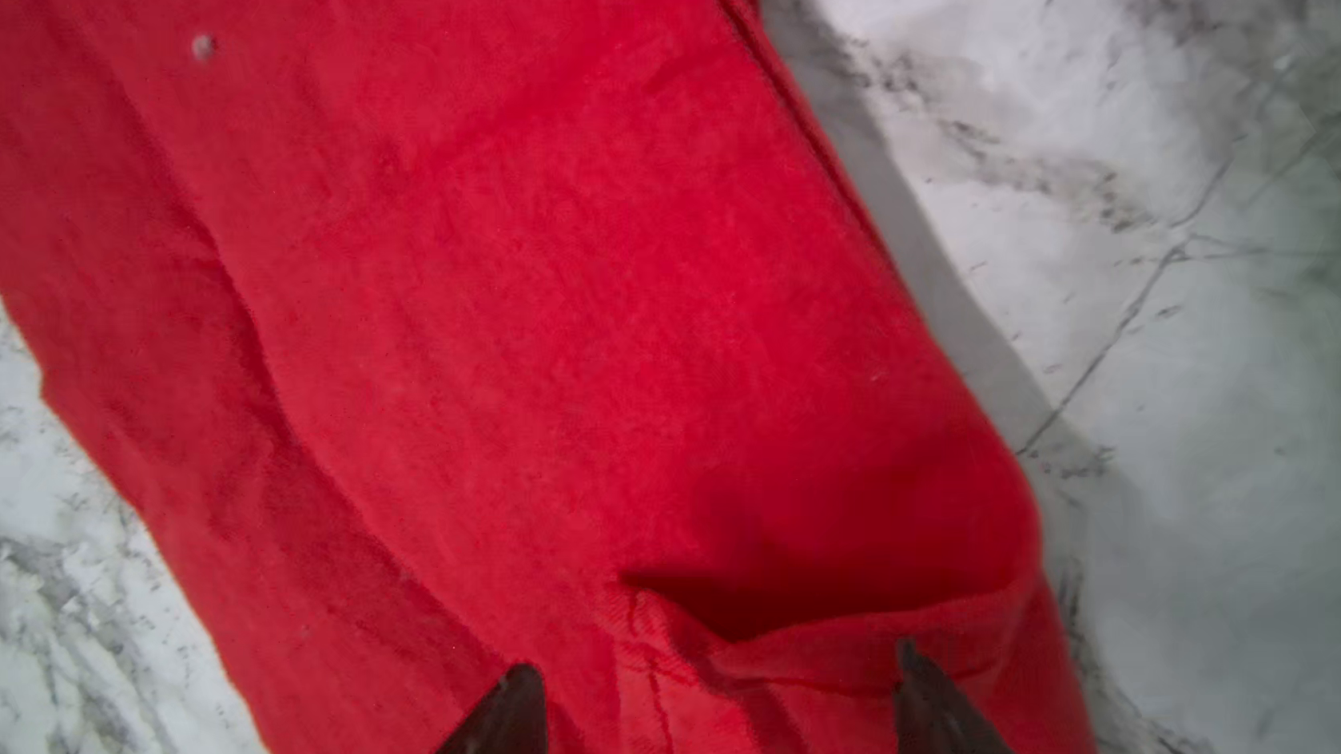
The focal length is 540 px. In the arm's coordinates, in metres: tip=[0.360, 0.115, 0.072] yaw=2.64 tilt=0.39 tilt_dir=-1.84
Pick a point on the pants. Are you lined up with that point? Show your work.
Pants: pixel (551, 302)
Where the gripper would land: (735, 598)
Offset right in the image ≈ -0.046 m
Offset up in the image ≈ 0.068 m
Image right, in the arm's axes = (cos(yaw), sin(yaw)) = (cos(2.64), sin(2.64)) = (-0.877, 0.481)
Image up, in the arm's axes = (-sin(yaw), cos(yaw)) = (-0.481, -0.877)
Move = offset right × image right + offset up × image up = -0.046 × (-0.877, 0.481) + 0.068 × (-0.481, -0.877) = (0.008, -0.082) m
Target = tip + move = (0.360, 0.115) + (0.008, -0.082) = (0.368, 0.033) m
Length of the move = √(0.008² + (-0.082)²) = 0.082 m
Lined up (within 0.02 m)? 0.082 ≥ 0.02, so no
